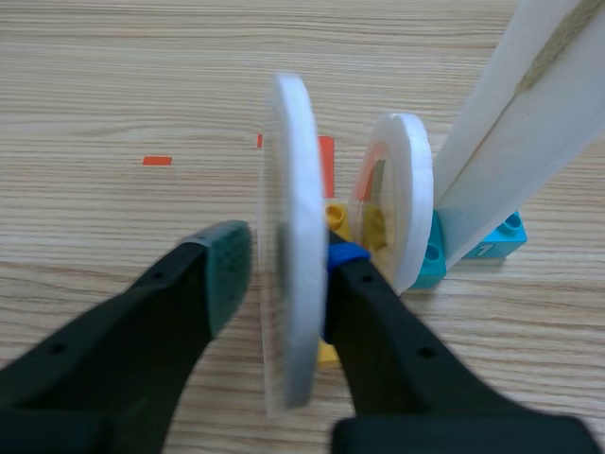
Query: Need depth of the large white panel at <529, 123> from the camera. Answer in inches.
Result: 4.1 inches
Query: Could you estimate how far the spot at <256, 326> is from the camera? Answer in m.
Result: 0.165 meters
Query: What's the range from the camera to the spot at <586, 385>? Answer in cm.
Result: 15.7 centimeters
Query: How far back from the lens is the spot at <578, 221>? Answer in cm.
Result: 19.3 centimeters
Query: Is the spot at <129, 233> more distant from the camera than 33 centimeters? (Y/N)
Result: N
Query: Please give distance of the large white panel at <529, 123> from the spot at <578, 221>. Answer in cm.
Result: 12.3 centimeters
